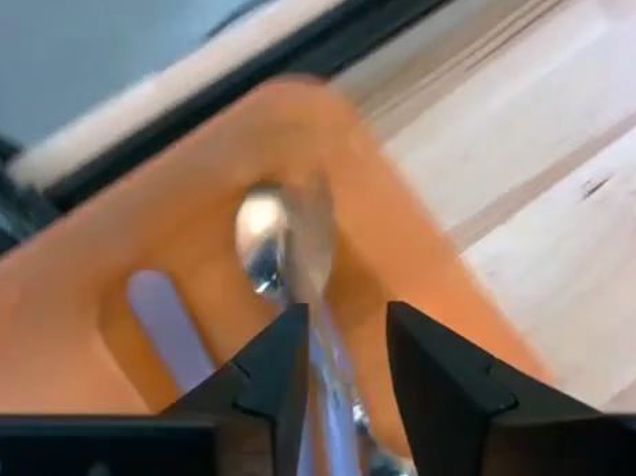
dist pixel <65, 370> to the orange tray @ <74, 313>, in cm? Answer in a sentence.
Taking depth into account, pixel <65, 370> and the orange tray @ <74, 313> are 2.1 cm apart.
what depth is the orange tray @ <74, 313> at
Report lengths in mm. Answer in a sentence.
From the lens, the orange tray @ <74, 313> is about 164 mm away.
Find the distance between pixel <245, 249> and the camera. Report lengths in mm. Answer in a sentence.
The distance between the lens and pixel <245, 249> is 168 mm.
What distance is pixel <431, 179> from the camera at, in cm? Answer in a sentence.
Seen from the camera, pixel <431, 179> lies at a depth of 19.1 cm.
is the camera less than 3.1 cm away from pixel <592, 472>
no
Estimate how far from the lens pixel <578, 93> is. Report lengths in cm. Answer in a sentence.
The z-distance from the camera to pixel <578, 93> is 20.1 cm.
